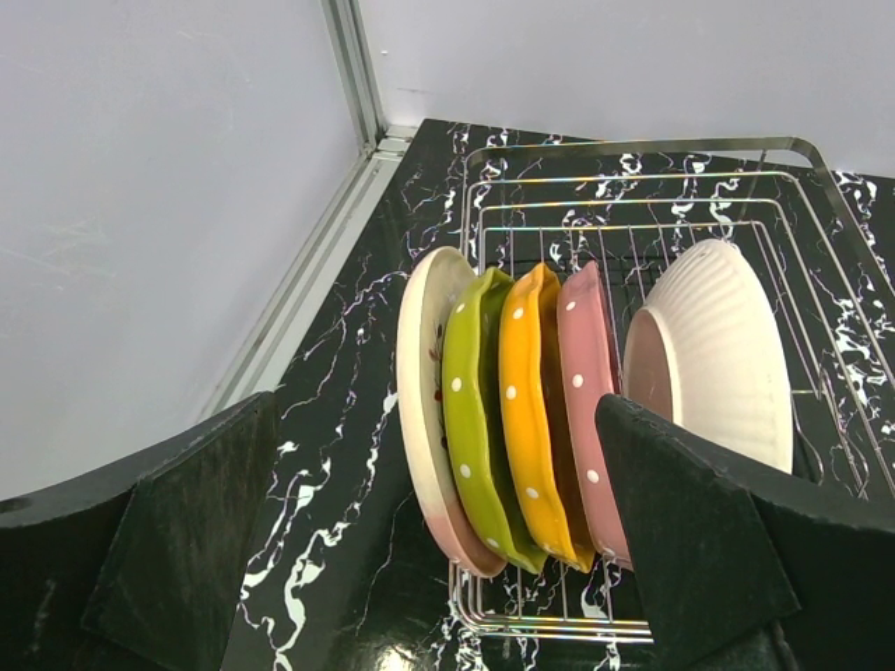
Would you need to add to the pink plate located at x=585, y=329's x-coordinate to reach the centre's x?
no
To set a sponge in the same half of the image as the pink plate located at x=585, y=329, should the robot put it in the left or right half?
right
